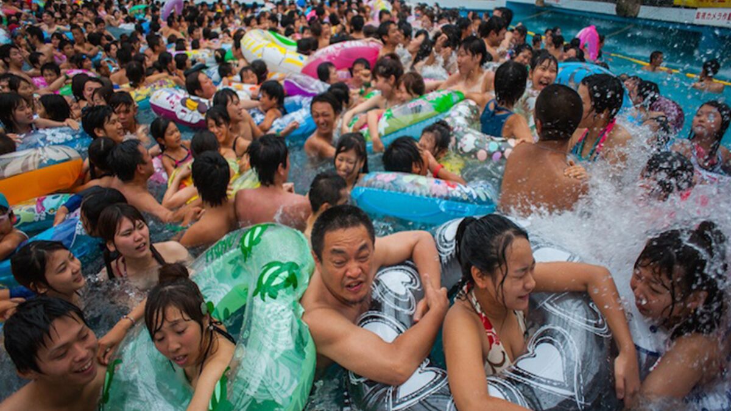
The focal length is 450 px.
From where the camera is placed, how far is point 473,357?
2.06 metres

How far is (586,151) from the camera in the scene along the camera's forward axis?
3975 millimetres

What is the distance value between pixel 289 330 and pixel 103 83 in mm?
6243

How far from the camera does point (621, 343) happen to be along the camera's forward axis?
2236 millimetres

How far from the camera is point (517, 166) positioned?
3.38m

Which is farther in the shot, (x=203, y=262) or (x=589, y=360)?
(x=203, y=262)

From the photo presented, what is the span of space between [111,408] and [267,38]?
828 centimetres

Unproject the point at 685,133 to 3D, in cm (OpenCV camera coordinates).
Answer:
(493, -112, 699)

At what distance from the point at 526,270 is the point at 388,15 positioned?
11.6m

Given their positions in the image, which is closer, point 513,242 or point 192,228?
point 513,242

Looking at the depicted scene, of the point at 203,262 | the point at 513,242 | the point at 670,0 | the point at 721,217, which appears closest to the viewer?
the point at 513,242

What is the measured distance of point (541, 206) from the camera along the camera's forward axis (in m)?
3.32

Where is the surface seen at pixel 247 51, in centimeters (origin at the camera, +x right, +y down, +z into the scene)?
(-241, -313, 922)

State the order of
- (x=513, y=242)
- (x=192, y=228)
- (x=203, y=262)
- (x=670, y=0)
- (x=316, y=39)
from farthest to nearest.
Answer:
(x=670, y=0)
(x=316, y=39)
(x=192, y=228)
(x=203, y=262)
(x=513, y=242)

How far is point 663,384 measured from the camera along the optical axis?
205 cm

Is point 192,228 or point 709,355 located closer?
point 709,355

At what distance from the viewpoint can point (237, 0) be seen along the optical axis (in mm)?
21094

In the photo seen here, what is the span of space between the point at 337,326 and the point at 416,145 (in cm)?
243

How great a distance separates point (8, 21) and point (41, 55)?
7072 millimetres

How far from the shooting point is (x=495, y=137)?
4.83m

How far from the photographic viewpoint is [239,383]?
82.0 inches

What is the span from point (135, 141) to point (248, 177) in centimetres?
105

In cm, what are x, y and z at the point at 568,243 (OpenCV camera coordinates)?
(140, 27, 314)
